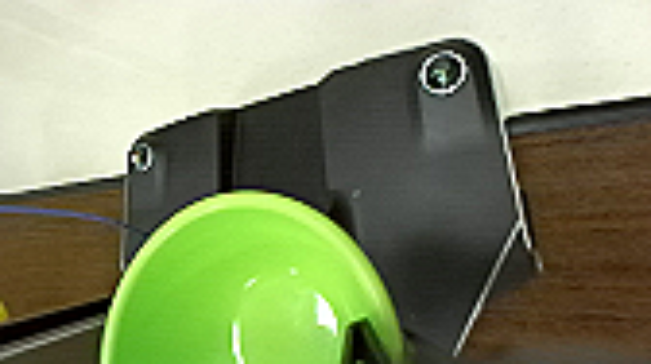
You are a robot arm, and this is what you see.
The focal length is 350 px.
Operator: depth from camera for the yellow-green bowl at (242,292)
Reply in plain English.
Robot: Approximately 17.4cm.
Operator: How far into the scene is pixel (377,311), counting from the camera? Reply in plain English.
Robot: It's 13.7cm away.
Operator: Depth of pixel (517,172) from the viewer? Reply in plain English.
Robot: Close to 44.7cm.
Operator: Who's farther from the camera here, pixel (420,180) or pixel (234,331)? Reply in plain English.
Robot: That's pixel (420,180).
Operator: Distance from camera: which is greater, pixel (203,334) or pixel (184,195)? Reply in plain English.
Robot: It would be pixel (184,195).
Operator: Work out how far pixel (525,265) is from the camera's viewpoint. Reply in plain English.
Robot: That's 39.0cm.
